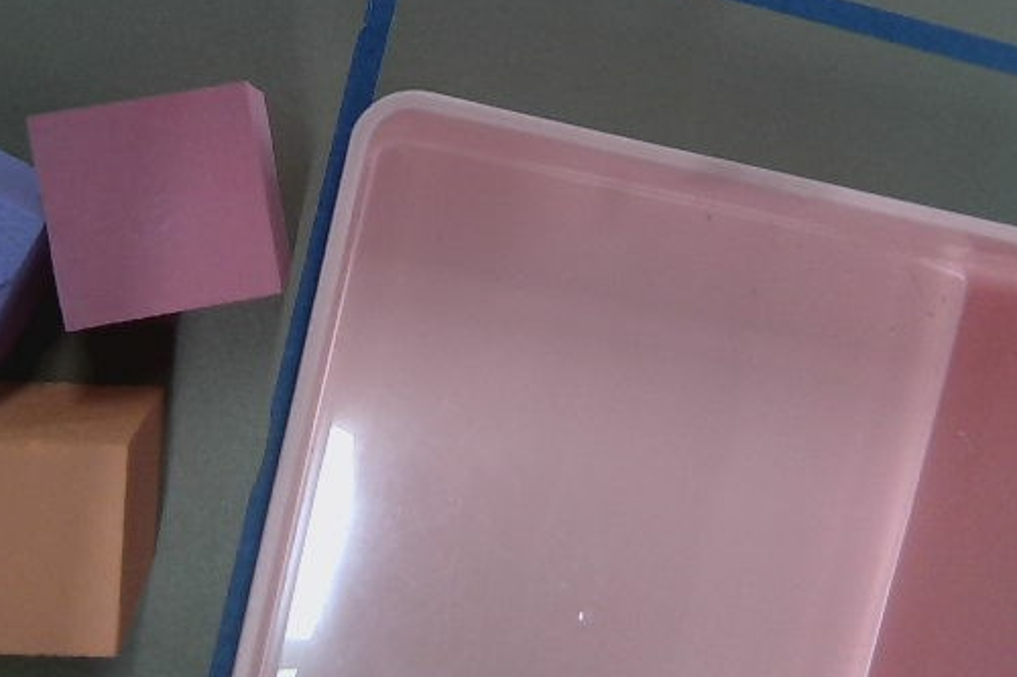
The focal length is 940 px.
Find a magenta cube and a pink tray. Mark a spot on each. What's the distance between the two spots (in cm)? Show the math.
Magenta cube: pixel (159, 186), depth ≈ 24.7 cm
Pink tray: pixel (655, 419), depth ≈ 32.9 cm
Gap across the image ≈ 17.2 cm
Depth gap = 32.9 − 24.7 = 8.2 cm
Total distance = √(gap across the image² + depth gap²) = √(17.2² + 8.2²) = 19.1 cm
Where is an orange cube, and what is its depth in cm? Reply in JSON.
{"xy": [33, 480], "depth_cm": 25.4}
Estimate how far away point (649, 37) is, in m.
0.320
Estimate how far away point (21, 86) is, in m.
0.301
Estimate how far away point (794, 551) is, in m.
0.338
